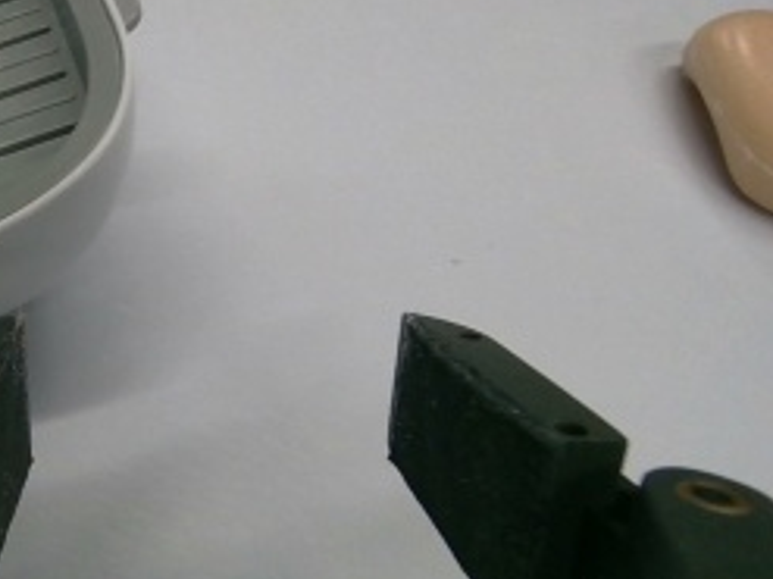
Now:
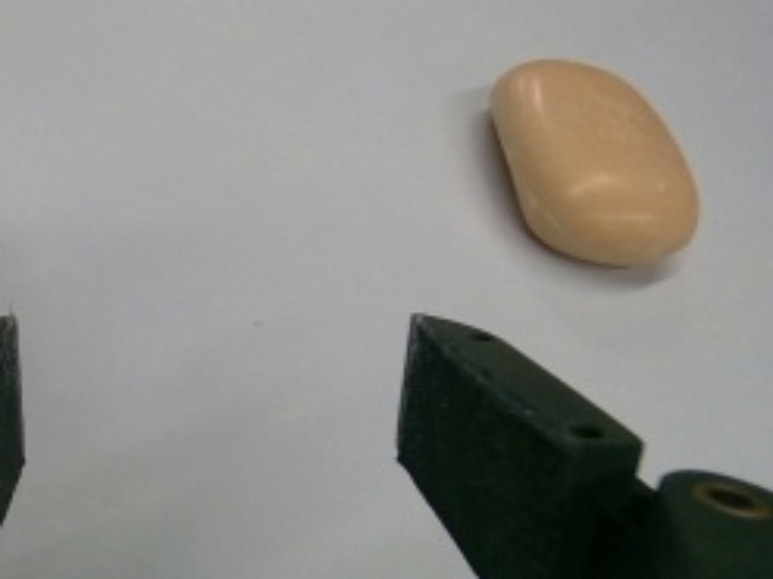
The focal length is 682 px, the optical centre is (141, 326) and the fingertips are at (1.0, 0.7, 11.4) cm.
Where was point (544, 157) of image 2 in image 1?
[761, 108]
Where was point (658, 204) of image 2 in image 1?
out of view
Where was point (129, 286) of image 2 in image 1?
[320, 224]
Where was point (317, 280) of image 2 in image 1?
[508, 229]
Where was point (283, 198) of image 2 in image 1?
[468, 146]
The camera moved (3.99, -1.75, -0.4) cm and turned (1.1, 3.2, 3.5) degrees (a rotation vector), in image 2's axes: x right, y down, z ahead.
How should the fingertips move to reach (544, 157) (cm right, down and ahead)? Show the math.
In image 1: (761, 108)
Lens distortion: small
Corrected for the turn = (761, 108) rotated by (-1.1, -3.2, -3.5) degrees = (678, 98)
Parallax in x = 678 - 544 = 134 px
Pixels from centre = 678 - 141 = 537 px
Depth = (focal length * move right - pixels from centre * move ahead) / parallax = (682 * 3.99 - 537 * (-0.4)) / 134 = (2721.18 - (-214.8)) / 134 = 2935.98 / 134 = 21.9 cm
Right of the camera ~ 13.1 cm
Down from the camera ~ -5.5 cm
From the fingertips = (right, down, depth) - fingertips = (13.1, -5.5, 21.9) - (1.0, 0.7, 11.4) = (12.1, -6.2, 10.5) cm
Would closing now pinch that exact spot? no
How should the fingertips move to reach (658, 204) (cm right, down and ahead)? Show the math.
In image 1: out of view, so can't triangulate
Depth ~ 20.3 cm
Right of the camera ~ 15.6 cm
Down from the camera ~ -3.7 cm
From the fingertips = (right, down, depth) - fingertips = (15.6, -3.7, 20.3) - (1.0, 0.7, 11.4) = (14.6, -4.4, 8.9) cm
Would closing now pinch that exact spot? no
